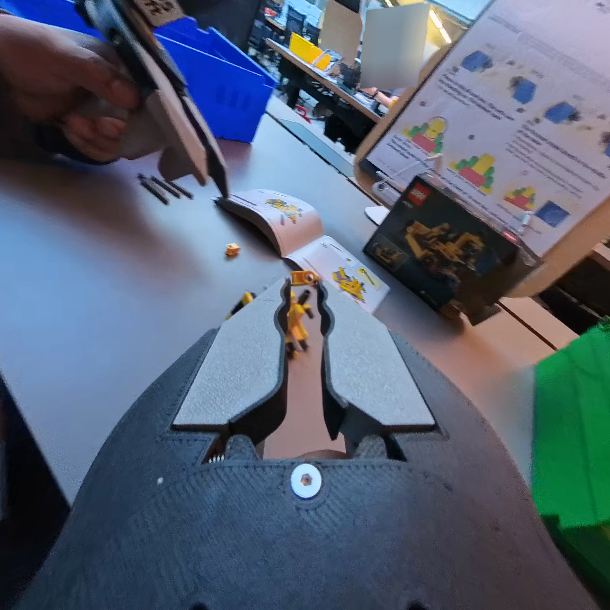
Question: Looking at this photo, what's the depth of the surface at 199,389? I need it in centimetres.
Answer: ~7.2 centimetres

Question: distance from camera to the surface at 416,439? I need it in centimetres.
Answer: ~6.1 centimetres

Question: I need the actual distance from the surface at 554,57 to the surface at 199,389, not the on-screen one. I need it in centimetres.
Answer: ~55.9 centimetres

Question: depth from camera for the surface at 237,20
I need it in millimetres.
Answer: ~1104 millimetres

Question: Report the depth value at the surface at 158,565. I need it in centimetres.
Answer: ~4.0 centimetres

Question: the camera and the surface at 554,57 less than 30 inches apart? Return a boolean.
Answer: true

